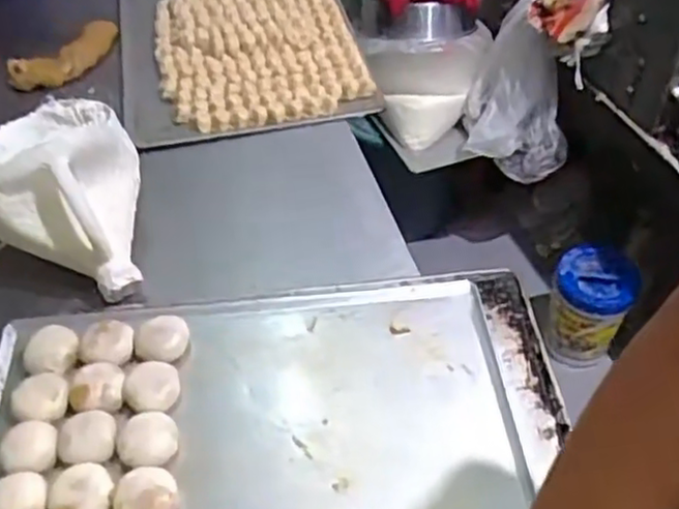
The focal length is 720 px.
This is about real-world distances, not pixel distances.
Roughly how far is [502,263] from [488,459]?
1450 mm

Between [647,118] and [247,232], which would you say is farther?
[647,118]

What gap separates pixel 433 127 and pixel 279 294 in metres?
1.100

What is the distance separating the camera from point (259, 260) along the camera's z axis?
81.1cm

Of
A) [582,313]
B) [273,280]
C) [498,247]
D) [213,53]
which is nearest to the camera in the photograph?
[273,280]

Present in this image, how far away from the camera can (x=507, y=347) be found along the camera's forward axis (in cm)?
68.5

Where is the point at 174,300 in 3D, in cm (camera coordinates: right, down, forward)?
(-17.4, 4.8, 75.2)

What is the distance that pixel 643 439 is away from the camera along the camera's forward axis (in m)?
0.362

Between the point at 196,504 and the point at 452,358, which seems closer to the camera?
the point at 196,504

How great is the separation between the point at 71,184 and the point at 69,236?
53 millimetres

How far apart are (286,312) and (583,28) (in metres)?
0.959

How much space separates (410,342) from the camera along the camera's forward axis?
2.276 ft

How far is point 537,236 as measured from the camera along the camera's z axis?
196.6 centimetres

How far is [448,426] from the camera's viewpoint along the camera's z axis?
24.71 inches

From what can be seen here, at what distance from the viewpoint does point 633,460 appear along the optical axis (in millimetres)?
362

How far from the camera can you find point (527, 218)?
1965mm

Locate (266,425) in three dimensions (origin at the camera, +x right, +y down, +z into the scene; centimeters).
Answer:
(-6.5, 15.3, 64.0)

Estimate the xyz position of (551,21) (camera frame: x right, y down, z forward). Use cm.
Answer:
(40.2, -44.4, 136.6)

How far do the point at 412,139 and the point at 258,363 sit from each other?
1152 mm

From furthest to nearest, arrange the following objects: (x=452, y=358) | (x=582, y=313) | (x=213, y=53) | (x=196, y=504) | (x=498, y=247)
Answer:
(x=498, y=247), (x=582, y=313), (x=213, y=53), (x=452, y=358), (x=196, y=504)

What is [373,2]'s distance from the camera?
5.113 feet

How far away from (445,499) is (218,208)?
444mm
